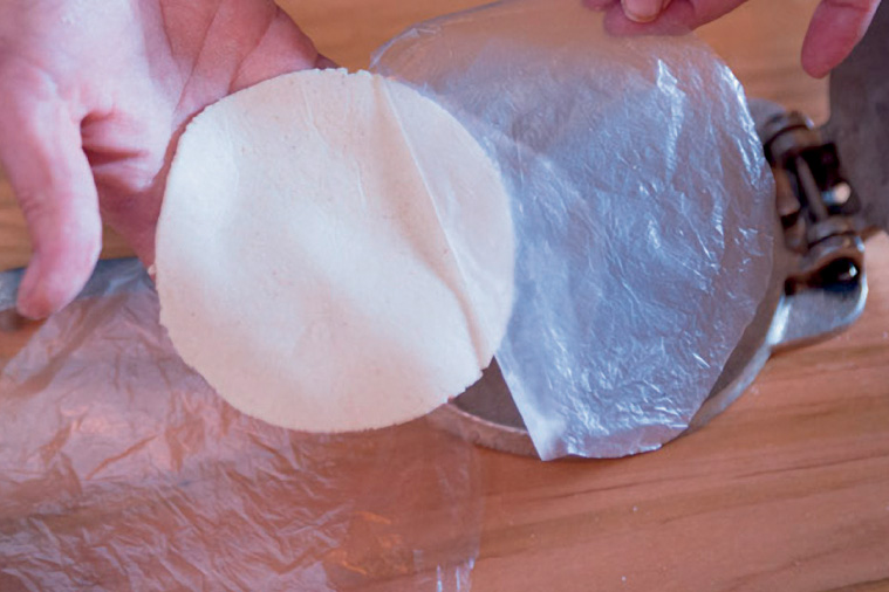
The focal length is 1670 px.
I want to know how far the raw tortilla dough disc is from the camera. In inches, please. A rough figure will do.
21

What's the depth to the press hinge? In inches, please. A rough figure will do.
21

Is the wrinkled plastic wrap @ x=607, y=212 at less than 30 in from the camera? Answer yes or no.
Yes

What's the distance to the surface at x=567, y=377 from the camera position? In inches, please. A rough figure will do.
21

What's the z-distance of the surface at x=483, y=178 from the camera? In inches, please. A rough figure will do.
21

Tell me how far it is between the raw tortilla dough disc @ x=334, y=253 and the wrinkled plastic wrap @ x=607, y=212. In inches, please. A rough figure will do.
4

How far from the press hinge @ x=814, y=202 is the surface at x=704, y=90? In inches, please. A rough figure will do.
2

